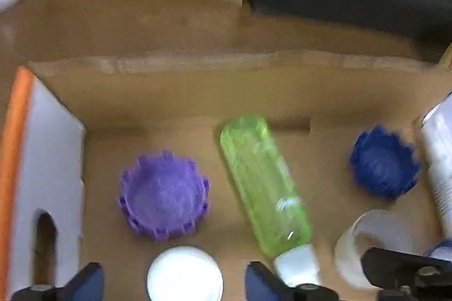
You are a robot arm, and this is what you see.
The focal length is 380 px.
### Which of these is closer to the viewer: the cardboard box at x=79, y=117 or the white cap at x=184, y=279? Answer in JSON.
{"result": "white cap"}

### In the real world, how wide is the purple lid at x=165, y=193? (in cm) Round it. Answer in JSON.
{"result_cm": 5}

